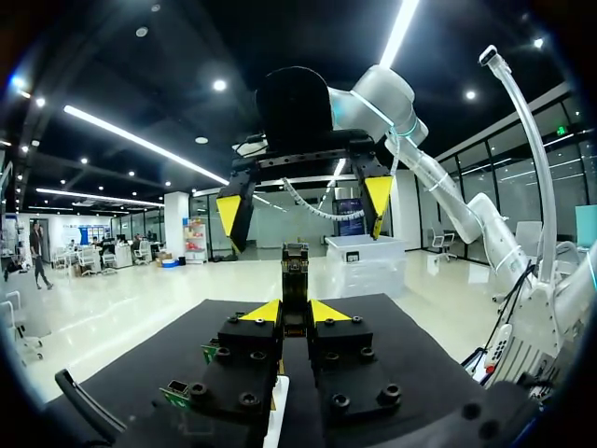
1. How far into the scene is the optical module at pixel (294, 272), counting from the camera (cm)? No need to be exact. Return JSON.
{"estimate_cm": 10}
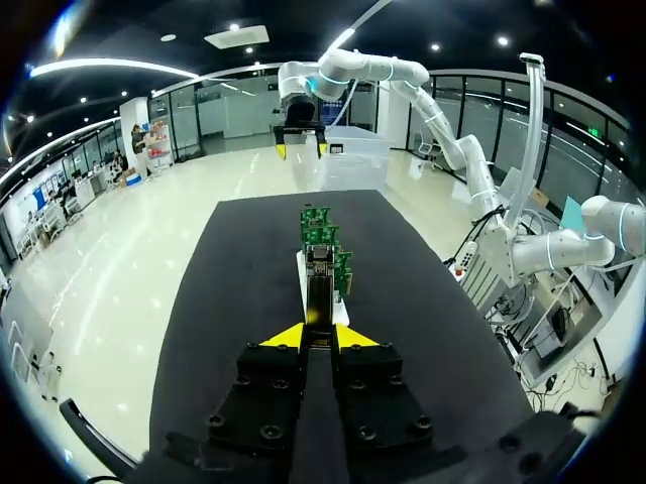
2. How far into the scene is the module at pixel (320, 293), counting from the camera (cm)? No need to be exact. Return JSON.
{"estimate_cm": 12}
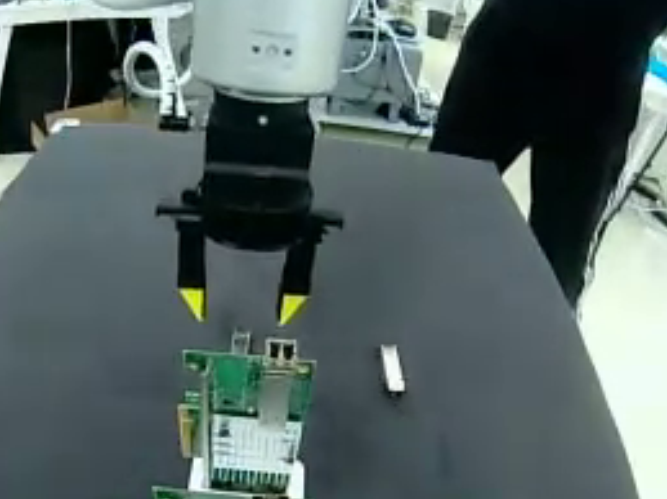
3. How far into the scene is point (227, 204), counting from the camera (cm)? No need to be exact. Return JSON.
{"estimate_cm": 32}
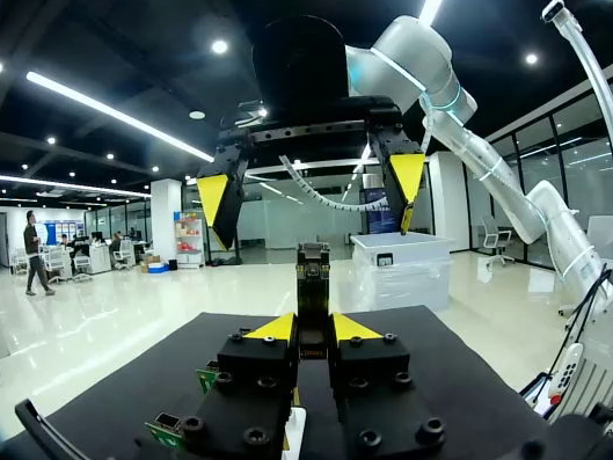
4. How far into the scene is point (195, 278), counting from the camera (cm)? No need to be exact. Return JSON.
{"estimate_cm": 464}
